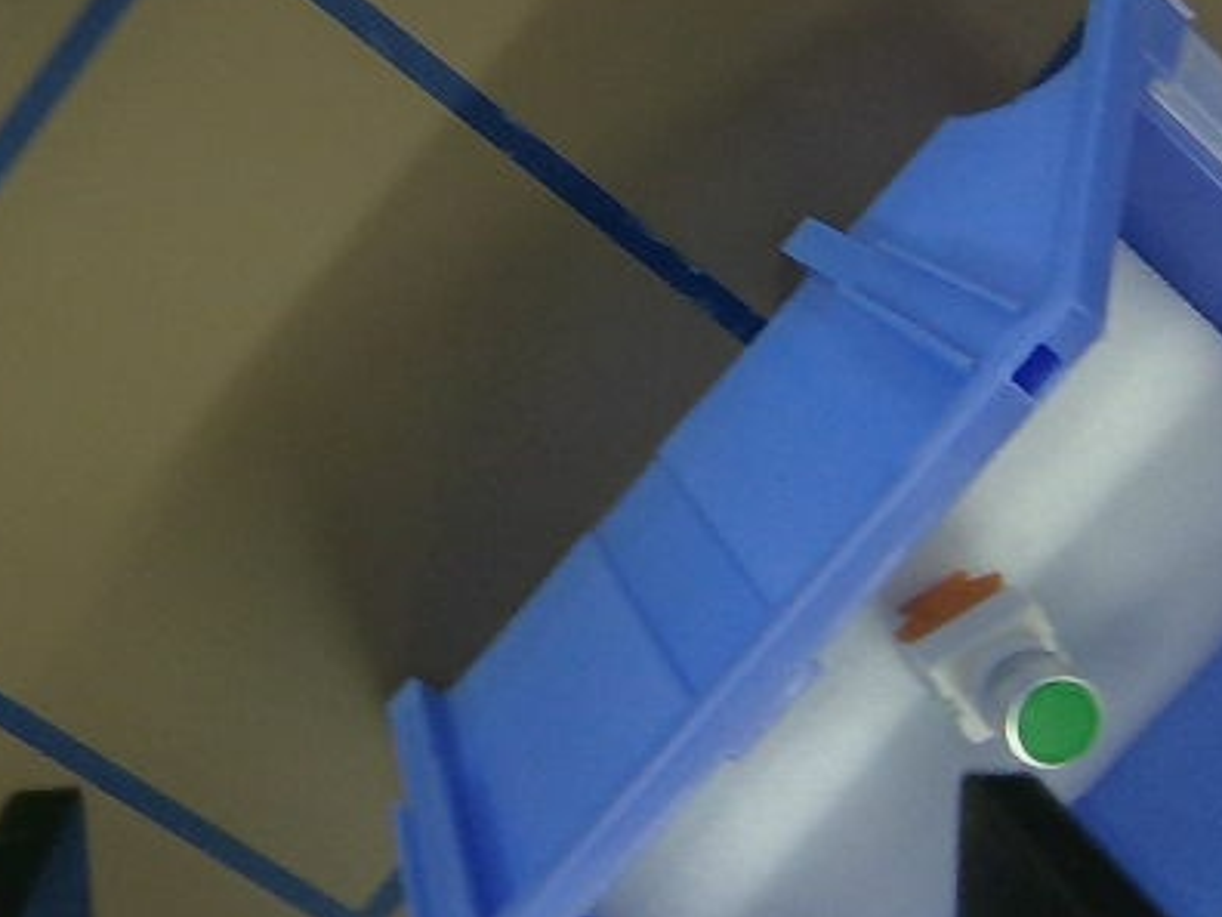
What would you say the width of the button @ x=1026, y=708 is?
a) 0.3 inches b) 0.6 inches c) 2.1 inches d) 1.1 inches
d

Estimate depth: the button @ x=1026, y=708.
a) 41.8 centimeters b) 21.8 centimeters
a

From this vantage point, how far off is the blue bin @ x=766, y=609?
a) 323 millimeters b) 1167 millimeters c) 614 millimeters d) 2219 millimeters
a

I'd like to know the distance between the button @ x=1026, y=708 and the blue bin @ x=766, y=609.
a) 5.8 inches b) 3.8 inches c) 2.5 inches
a

